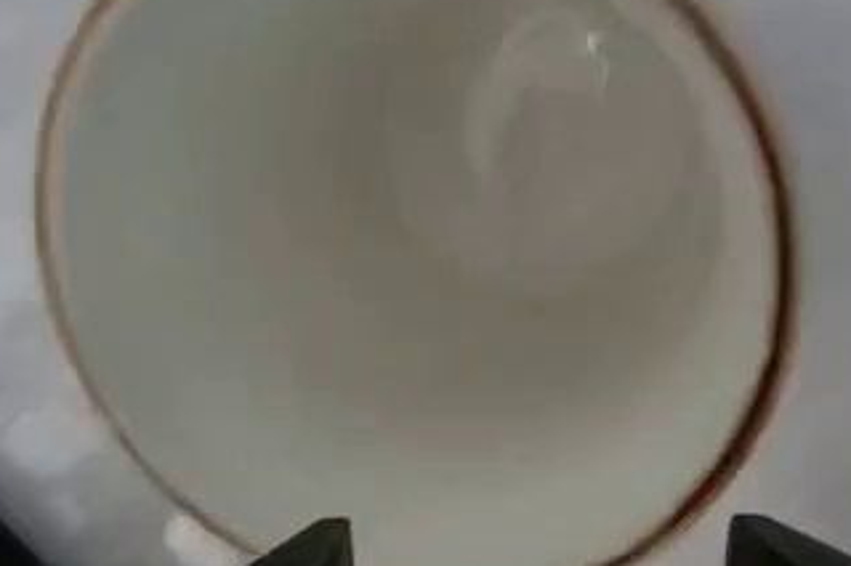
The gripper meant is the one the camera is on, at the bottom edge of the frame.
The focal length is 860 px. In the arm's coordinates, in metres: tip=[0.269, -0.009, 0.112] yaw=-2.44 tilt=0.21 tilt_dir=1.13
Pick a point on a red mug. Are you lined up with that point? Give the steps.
Red mug: at (405, 253)
Spot straight below the gripper: (595, 305)
Gap right in the image ≈ -0.047 m
Gap up in the image ≈ 0.008 m
Image right, in the arm's axes = (cos(yaw), sin(yaw)) = (cos(-2.44), sin(-2.44)) = (-0.764, -0.645)
Image up, in the arm's axes = (-sin(yaw), cos(yaw)) = (0.645, -0.764)
Move = gap right × image right + gap up × image up = -0.047 × (-0.764, -0.645) + 0.008 × (0.645, -0.764) = (0.041, 0.024) m
New position = tip + move = (0.269, -0.009) + (0.041, 0.024) = (0.310, 0.015) m
Length of the move = √(0.041² + 0.024²) = 0.048 m
Lined up (within 0.02 m)? 0.048 ≥ 0.02, so no
